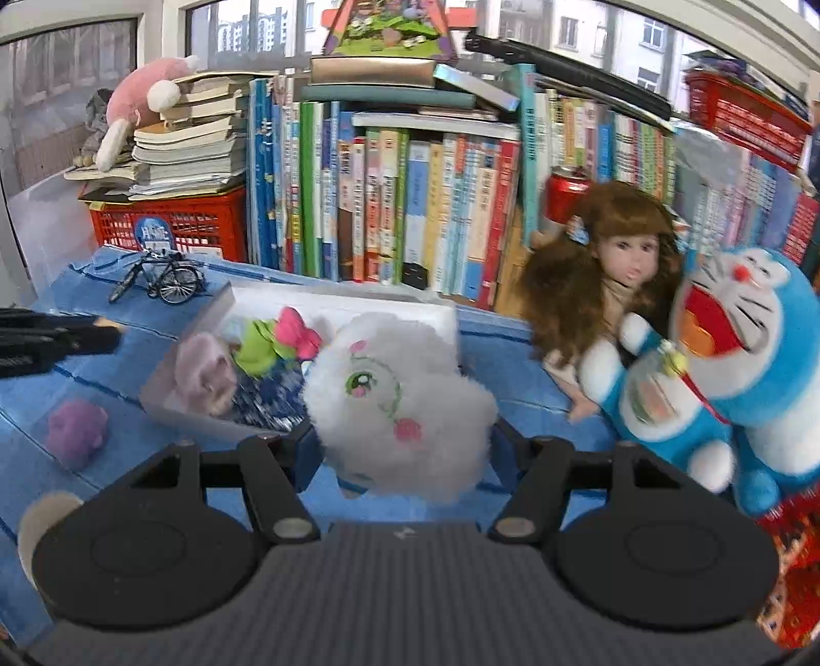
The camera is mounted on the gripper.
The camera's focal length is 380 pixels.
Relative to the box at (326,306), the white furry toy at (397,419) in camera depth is closer.
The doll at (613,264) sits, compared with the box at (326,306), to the right in the photo.
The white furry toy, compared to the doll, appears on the left side in the image.
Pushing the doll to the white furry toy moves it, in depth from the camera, closer
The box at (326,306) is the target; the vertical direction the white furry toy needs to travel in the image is up.
